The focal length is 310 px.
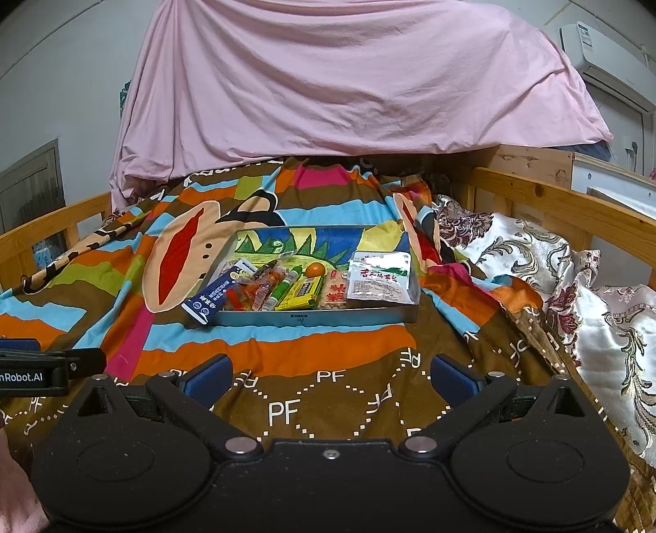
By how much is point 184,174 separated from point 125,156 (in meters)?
0.239

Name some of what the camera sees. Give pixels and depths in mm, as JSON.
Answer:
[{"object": "pink sheet", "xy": [349, 82], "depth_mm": 680}]

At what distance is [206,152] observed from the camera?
82.8cm

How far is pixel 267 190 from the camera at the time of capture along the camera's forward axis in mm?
710

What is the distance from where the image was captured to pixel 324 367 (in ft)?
1.153

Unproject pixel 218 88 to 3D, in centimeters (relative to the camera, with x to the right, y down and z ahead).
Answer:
(-37.2, -63.2, 80.6)

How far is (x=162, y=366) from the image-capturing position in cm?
34.9

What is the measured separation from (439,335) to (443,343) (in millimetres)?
18

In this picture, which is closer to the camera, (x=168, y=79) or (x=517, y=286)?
(x=517, y=286)

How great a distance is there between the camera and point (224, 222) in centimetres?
64.1

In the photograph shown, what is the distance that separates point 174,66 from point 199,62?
0.123 metres

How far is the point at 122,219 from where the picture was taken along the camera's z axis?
703 millimetres

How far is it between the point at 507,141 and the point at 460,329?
55.3 cm

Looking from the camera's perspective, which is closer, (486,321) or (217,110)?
(486,321)

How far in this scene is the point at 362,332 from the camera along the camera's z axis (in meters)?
0.400

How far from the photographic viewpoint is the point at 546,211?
450 mm

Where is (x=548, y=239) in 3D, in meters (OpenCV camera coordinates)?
(0.354, -0.069, 0.406)

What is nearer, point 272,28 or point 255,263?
point 255,263
